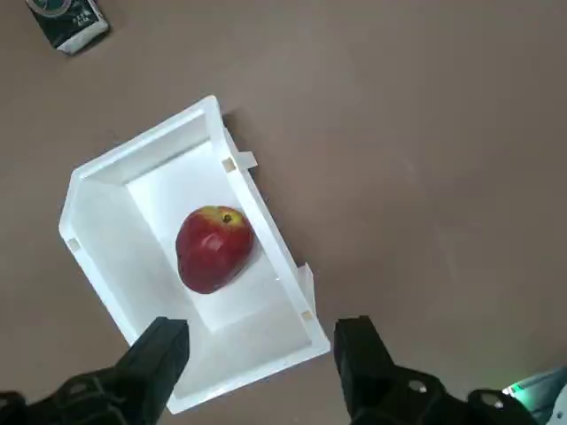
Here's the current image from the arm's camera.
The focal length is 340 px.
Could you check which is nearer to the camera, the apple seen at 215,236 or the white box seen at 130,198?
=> The apple
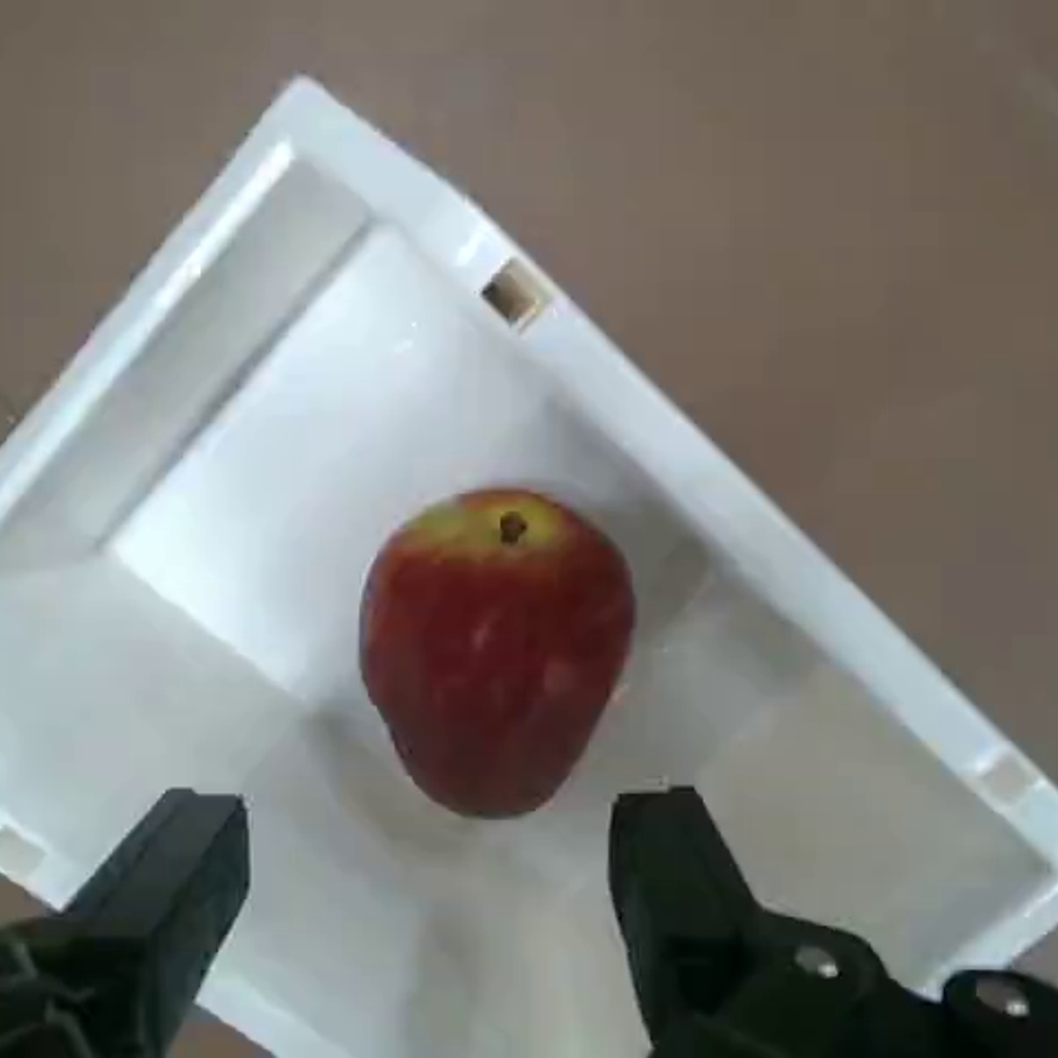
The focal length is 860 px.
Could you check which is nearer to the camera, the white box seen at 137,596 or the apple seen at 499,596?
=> The apple
